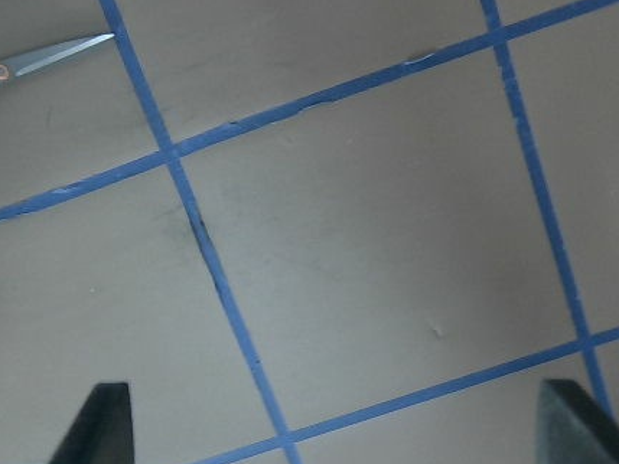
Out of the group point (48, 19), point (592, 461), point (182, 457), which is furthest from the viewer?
point (182, 457)

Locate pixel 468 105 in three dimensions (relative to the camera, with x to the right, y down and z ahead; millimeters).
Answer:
(109, -87, 468)

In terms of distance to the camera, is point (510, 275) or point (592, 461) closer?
point (592, 461)

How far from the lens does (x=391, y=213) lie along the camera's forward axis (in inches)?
19.02

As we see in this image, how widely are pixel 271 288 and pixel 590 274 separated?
0.762 ft

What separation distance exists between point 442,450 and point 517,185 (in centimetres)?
21.2

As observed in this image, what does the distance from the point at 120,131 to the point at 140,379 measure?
186 mm

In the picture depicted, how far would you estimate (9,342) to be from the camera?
1.623ft

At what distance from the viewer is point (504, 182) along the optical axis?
0.481 meters

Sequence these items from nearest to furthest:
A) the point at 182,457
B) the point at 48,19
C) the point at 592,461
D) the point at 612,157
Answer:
the point at 592,461, the point at 48,19, the point at 612,157, the point at 182,457

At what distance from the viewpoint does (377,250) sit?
1.604 ft

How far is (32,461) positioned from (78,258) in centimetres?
17.1

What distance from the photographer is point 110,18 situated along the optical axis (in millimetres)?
447

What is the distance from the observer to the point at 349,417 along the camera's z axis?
1.699ft

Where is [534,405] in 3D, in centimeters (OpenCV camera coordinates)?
(17.1, 13.2, 52.0)

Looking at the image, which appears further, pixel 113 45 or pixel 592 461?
pixel 113 45

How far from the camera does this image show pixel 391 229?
0.486 metres

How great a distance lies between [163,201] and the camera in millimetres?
475

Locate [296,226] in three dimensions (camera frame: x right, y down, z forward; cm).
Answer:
(-0.9, -0.4, 48.3)

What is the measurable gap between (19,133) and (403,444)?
1.197 ft

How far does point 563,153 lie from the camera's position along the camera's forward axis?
18.82 inches

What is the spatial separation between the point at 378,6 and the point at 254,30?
85mm

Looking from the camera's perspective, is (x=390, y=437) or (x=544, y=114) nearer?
(x=544, y=114)
